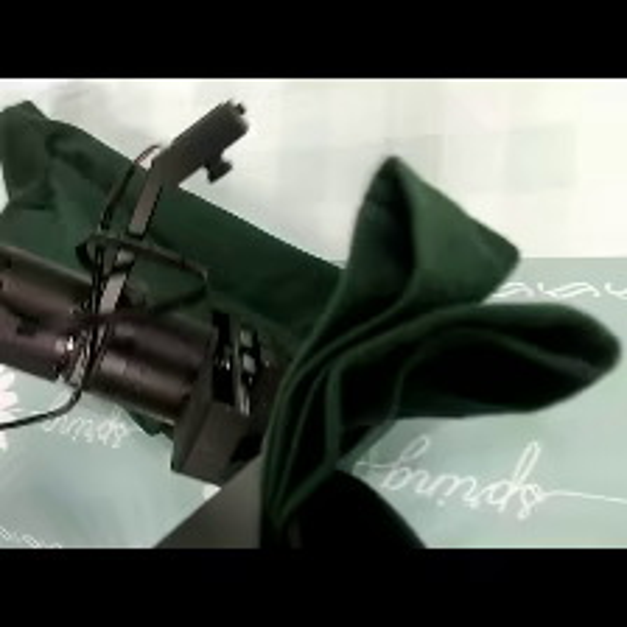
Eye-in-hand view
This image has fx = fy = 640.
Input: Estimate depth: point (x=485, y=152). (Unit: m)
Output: 0.397 metres
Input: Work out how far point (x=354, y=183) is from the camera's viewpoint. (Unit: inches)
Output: 17.2 inches
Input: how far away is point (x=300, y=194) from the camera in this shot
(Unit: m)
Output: 0.458 metres
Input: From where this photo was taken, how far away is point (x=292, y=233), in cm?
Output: 45.9 centimetres
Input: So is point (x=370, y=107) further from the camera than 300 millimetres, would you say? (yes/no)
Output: yes
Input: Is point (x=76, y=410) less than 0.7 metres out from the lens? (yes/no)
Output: yes
